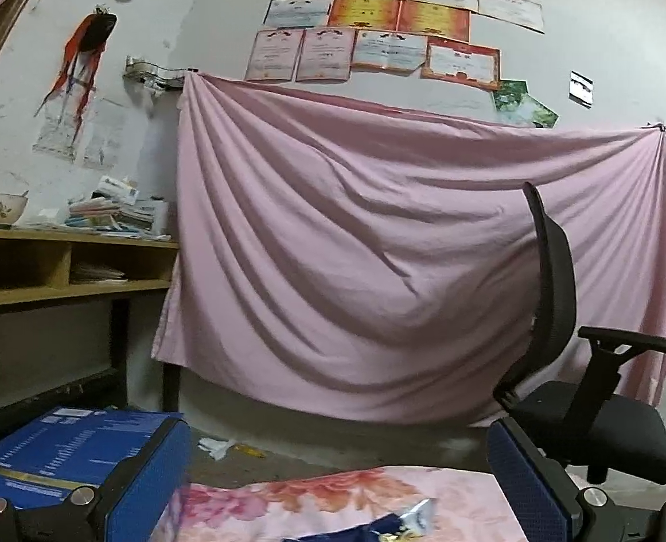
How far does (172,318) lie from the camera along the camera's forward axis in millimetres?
1085

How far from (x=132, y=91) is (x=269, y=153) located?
693 mm

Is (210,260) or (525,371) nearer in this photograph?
(525,371)

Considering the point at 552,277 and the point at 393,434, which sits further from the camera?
the point at 393,434

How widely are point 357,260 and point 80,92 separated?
1.131 meters

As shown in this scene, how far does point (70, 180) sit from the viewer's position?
0.937 metres

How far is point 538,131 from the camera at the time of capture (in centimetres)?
95.4

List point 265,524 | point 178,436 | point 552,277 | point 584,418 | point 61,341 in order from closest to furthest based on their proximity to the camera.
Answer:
point 178,436
point 265,524
point 584,418
point 552,277
point 61,341

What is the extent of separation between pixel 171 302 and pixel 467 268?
0.948 m

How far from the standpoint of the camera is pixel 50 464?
0.145 meters

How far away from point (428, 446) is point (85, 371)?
1326mm

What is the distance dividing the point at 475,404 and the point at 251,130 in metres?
1.146

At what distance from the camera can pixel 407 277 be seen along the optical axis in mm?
1028

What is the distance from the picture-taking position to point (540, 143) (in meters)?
0.958

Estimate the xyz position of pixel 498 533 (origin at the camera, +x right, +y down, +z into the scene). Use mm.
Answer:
(158, 238, 234)

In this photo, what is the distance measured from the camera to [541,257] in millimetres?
643

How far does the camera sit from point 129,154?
1.200 metres

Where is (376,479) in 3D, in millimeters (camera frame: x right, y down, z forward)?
(45, 211, 312)

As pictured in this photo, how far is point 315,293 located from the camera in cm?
105.9

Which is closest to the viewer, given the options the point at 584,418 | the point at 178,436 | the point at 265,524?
the point at 178,436

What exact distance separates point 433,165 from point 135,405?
1468 millimetres

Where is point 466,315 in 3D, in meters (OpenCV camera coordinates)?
(0.397, 0.125, 0.992)

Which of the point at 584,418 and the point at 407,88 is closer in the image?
the point at 584,418
